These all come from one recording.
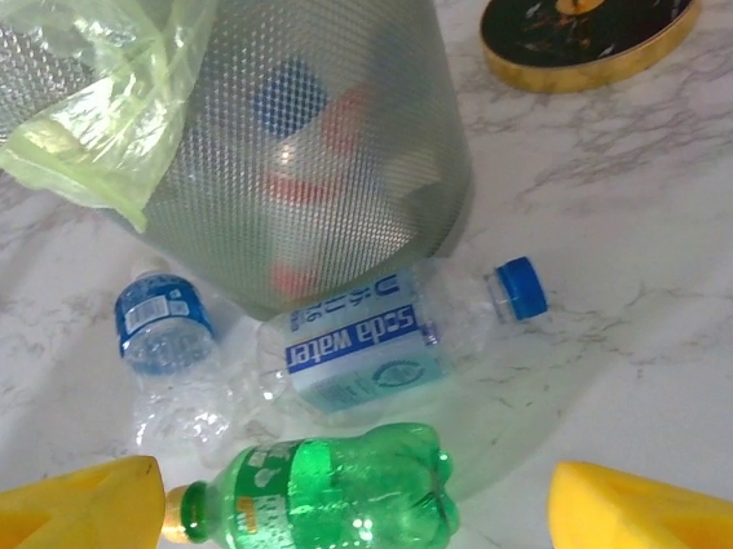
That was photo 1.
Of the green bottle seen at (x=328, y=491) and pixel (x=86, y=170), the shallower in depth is pixel (x=86, y=170).
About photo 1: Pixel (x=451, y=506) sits 0.232m from the camera.
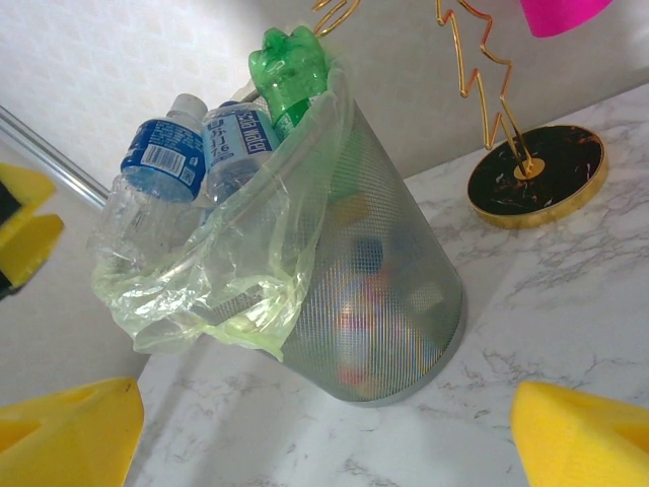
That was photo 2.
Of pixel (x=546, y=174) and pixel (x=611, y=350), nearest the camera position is pixel (x=611, y=350).
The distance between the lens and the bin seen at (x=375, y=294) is 0.319m.
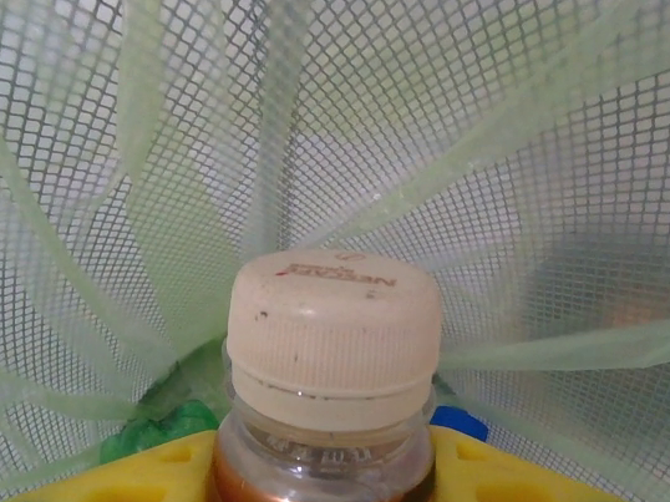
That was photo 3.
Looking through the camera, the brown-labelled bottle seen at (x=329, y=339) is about 0.062m away.
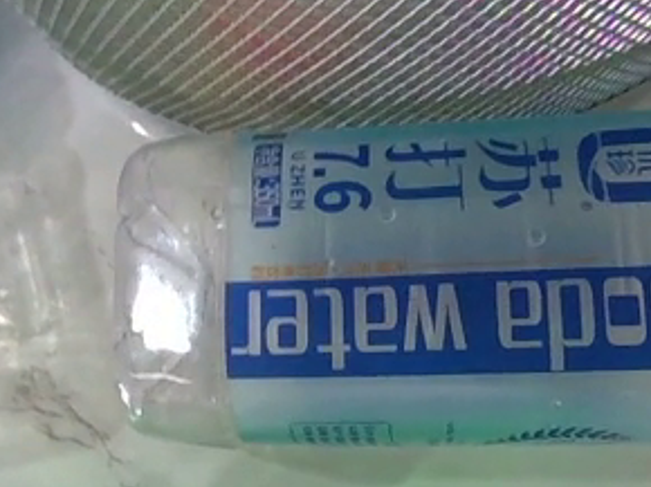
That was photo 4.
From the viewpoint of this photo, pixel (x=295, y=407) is 0.142m away.
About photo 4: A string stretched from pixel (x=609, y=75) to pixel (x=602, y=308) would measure 0.042m.
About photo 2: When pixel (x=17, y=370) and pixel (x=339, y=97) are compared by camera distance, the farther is pixel (x=17, y=370).
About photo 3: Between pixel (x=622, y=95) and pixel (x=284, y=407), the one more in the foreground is pixel (x=284, y=407).
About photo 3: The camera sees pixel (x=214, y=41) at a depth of 0.099m.
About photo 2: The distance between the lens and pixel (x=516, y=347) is 0.377m.
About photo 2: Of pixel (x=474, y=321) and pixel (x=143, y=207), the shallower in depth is pixel (x=143, y=207).
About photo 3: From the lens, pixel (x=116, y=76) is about 0.095m away.
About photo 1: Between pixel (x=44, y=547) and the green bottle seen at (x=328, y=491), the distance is 0.189m.
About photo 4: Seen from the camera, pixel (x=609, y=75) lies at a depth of 0.153m.
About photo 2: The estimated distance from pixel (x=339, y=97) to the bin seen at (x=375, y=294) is 0.151m.
